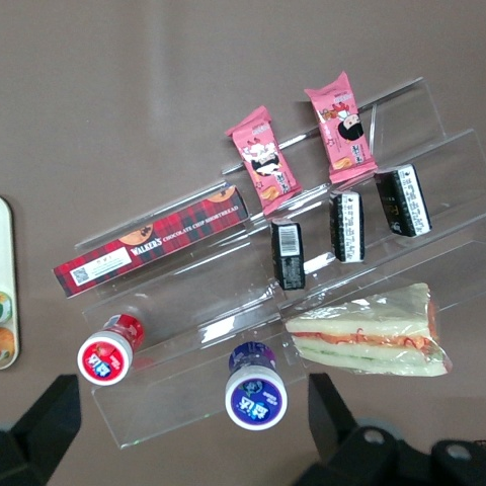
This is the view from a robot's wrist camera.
Suppose a light puff of air blows the blue-lidded cup slightly toward the camera's left. Do the blue-lidded cup and the sandwich end up further apart or closer together?
[A] closer together
[B] further apart
=> [B]
If the sandwich and the blue-lidded cup were both pushed leftward across the camera's view, which of the blue-lidded cup or the sandwich would be in the lead?
[A] the blue-lidded cup
[B] the sandwich
=> [A]
